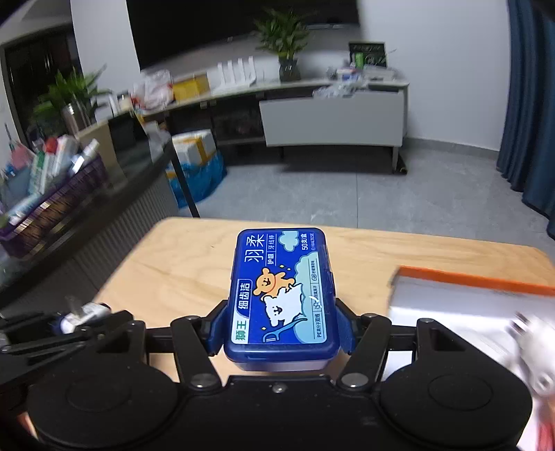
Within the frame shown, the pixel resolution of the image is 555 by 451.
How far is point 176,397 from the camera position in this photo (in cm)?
4.7

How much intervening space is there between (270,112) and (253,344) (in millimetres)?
1080

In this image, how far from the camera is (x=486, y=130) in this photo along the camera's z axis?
1118 mm

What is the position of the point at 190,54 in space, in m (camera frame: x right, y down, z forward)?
(-0.573, -1.211, 1.244)

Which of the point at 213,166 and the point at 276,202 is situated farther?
the point at 213,166

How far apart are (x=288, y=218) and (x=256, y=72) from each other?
3.087 ft

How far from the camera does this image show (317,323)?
0.377 ft

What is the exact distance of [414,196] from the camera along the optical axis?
1.013 m

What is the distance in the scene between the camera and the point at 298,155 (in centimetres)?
142.3

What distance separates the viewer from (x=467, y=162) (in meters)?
1.214

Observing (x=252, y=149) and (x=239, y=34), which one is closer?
(x=239, y=34)

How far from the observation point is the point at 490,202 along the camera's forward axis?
3.015 ft

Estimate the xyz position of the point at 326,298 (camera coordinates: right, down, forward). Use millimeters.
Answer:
(23, 27, 125)

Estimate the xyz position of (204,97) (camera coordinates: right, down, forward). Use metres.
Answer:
(-0.398, -0.772, 1.157)

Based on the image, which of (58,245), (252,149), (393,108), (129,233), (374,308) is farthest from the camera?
(252,149)

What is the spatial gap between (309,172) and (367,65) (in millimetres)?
686

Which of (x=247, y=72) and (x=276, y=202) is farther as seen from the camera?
(x=247, y=72)

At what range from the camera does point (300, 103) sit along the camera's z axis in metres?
0.951

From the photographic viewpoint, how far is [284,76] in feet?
3.573

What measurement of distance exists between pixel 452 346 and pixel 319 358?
0.058 metres

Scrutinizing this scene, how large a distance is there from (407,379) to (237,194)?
1.192m

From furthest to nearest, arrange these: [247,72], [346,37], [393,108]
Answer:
[247,72]
[346,37]
[393,108]

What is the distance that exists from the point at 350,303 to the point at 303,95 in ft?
3.588
